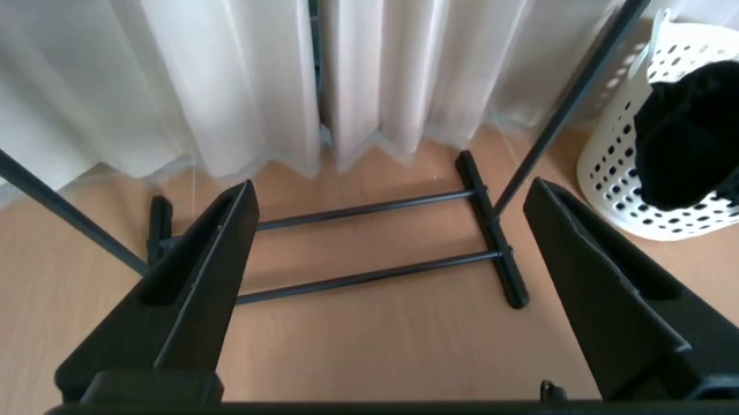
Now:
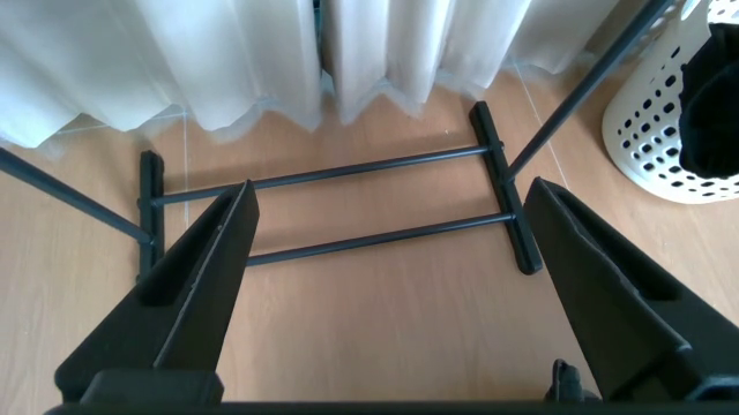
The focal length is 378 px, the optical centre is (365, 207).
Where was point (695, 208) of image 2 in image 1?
[668, 244]
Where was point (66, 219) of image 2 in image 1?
[75, 260]
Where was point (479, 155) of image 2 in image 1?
[466, 198]
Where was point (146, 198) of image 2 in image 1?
[154, 240]
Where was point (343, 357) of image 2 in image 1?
[340, 393]
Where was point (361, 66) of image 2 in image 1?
[357, 118]
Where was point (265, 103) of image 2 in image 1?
[268, 153]
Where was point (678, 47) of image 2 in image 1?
[629, 101]
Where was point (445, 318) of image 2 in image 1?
[439, 352]
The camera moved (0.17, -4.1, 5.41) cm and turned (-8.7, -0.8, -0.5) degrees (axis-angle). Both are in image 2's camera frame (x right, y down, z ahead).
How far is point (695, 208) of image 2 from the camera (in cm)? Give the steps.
Same point in image 1: (668, 244)
Lens distortion: small
Corrected for the turn = (668, 244) rotated by (8.7, 0.8, 0.5) degrees = (675, 189)
Shift in x = 675 − 695 = -20 px
Pixels from centre = 675 − 365 = 310 px
Depth = (focal length × move right − pixels from centre × move ahead) / shift = (378 × 0.17 − 310 × 5.41) / (-20) = (64.26 − 1677.1) / (-20) = -1612.84 / (-20) = 80.6 cm
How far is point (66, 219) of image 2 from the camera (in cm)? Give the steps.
Same point in image 1: (75, 260)
Lens distortion: small
Corrected for the turn = (75, 260) rotated by (8.7, 0.8, 0.5) degrees = (86, 200)
Shift in x = 86 − 66 = 20 px
Pixels from centre = 86 − 365 = -279 px
Depth = (focal length × move right − pixels from centre × move ahead) / shift = (378 × 0.17 − (-279) × 5.41) / 20 = (64.26 − (-1509.39)) / 20 = 1573.65 / 20 = 78.7 cm
